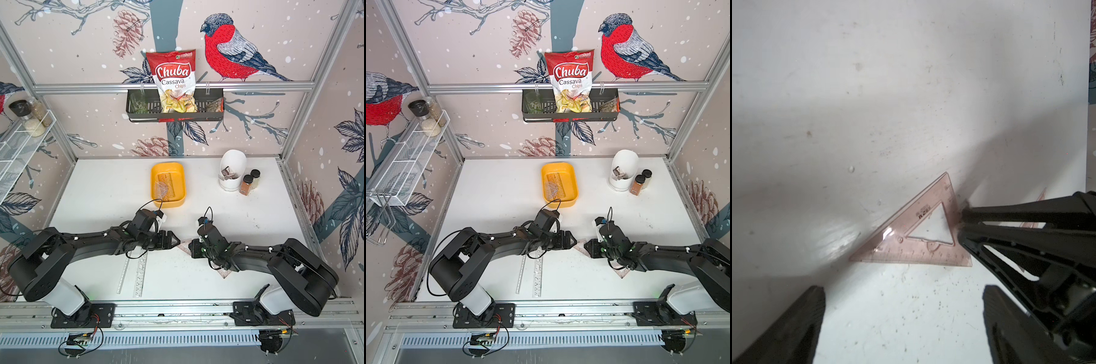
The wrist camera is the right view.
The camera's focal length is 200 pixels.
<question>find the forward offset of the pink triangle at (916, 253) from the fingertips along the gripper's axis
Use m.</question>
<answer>0.039</answer>
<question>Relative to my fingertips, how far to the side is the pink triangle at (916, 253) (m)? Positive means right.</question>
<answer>0.008</answer>
